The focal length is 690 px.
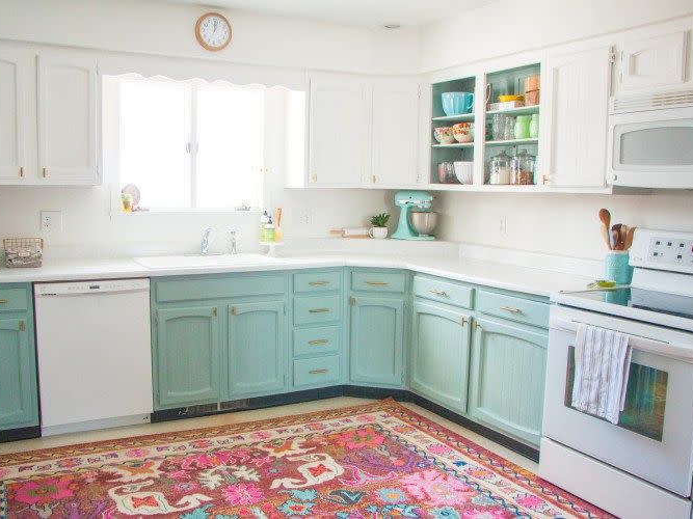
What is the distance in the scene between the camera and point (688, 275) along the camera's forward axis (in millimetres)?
3125

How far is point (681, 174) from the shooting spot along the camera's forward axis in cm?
299

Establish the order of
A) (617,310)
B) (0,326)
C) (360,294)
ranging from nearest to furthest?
(617,310)
(0,326)
(360,294)

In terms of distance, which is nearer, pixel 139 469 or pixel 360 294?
pixel 139 469

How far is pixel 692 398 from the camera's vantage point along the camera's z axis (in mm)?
2609

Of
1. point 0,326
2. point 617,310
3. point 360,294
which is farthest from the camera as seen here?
point 360,294

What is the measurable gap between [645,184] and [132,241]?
2969mm

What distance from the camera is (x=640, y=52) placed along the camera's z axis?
3223mm

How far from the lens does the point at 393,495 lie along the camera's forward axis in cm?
311

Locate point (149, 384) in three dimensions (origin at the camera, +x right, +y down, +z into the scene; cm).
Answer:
(-110, 70, 386)

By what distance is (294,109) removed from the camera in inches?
186

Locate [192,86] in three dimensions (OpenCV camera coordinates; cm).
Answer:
(-100, -112, 448)

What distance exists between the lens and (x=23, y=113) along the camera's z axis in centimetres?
372

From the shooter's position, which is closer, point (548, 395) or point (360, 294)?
point (548, 395)

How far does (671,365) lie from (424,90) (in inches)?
103

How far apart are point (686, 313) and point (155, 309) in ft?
8.65

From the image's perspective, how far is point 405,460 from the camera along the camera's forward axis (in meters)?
3.50

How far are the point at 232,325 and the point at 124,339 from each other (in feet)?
2.02

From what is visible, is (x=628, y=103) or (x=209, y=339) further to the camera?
(x=209, y=339)

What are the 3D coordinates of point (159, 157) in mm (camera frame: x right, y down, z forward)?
(-1209, -661, 4460)

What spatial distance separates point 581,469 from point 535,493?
239 mm

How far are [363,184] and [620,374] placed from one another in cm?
234

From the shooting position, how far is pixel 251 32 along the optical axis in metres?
4.31
